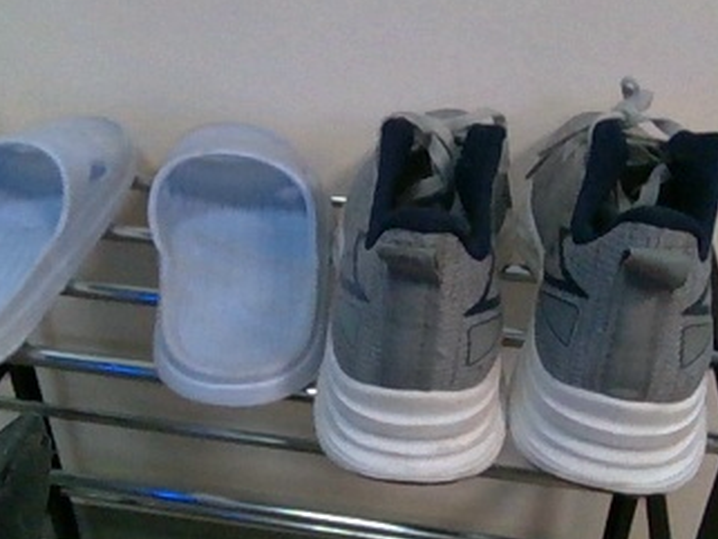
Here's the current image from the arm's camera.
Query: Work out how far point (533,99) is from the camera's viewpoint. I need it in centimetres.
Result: The camera is 51.5 cm from point (533,99).
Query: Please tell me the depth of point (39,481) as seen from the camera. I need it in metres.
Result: Depth: 0.096 m.
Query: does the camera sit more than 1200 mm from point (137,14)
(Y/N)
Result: N
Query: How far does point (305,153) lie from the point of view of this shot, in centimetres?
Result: Close to 55.2 cm.
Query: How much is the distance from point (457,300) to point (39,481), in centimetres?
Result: About 26.6 cm, straight-line.
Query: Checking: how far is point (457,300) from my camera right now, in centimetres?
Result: Estimated at 35.2 cm.
